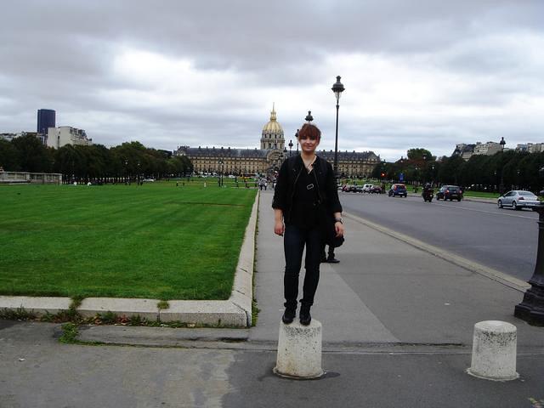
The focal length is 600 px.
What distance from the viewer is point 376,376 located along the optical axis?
571 cm

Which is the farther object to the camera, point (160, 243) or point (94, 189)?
point (94, 189)

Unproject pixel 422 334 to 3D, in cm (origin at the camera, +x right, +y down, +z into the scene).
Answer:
(182, 158, 730)

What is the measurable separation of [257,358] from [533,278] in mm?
3982

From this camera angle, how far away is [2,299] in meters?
7.78

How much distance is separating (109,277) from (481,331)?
19.8ft

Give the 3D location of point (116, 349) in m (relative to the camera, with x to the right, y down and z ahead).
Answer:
(-1.63, 1.54, 6.37)

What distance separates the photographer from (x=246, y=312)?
24.8 feet

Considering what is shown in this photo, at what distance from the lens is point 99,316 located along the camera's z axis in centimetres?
743

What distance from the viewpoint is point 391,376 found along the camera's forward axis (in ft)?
18.8

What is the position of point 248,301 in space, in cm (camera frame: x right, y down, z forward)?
(-32, 133, 827)

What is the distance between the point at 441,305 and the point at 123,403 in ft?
18.0

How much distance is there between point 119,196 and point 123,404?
38788mm

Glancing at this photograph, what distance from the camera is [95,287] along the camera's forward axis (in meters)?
8.68

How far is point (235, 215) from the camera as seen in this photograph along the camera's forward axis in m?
27.2

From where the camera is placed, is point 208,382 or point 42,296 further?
point 42,296

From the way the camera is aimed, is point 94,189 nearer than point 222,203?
No

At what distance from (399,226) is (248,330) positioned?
1881cm

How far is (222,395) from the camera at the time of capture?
517 centimetres

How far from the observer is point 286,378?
561 cm

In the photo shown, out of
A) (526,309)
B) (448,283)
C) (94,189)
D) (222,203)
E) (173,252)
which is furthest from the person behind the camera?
(94,189)

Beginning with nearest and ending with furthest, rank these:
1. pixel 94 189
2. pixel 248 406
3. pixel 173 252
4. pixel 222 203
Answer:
pixel 248 406
pixel 173 252
pixel 222 203
pixel 94 189

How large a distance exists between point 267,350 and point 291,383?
1066mm
